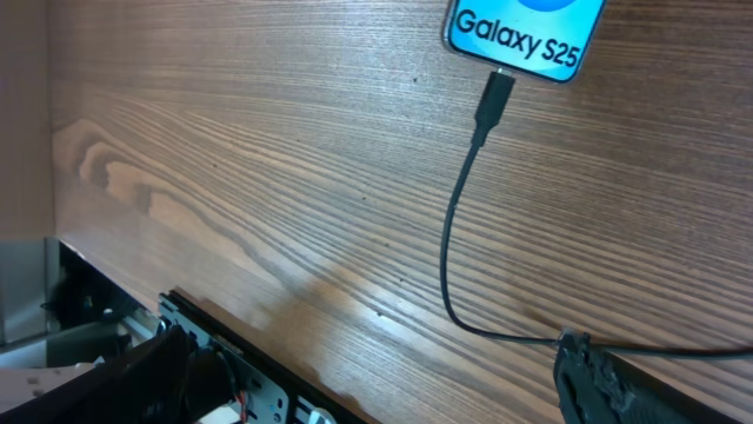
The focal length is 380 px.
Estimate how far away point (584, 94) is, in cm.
22.5
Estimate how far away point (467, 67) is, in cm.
26.1
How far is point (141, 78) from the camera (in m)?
0.486
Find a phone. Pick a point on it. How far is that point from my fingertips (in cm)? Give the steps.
Where the fingertips would meet: at (371, 351), depth ≈ 9.5 cm
Phone: at (524, 34), depth ≈ 16.4 cm
Ahead = object depth - fingertip depth = 16.4 - 9.5 = 6.9 cm
Right of the fingertips ≈ 6.6 cm
Down from the fingertips ≈ -11.1 cm
Total distance = sqrt(ahead^2 + right^2 + down^2) = sqrt(6.9^2 + 6.6^2 + (-11.1)^2) = 14.6 cm
